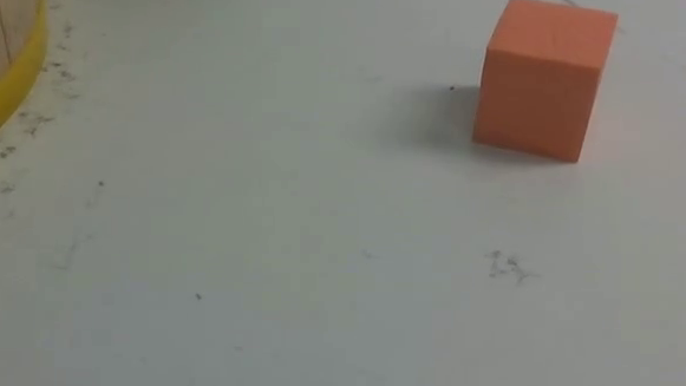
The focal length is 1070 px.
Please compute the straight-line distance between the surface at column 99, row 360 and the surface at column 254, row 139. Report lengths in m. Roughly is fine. 0.11 metres
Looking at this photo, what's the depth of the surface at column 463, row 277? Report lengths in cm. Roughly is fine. 31 centimetres
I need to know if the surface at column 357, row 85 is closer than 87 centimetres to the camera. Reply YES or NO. YES
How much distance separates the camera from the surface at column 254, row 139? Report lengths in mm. 356 millimetres
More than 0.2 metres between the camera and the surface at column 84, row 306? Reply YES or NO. YES
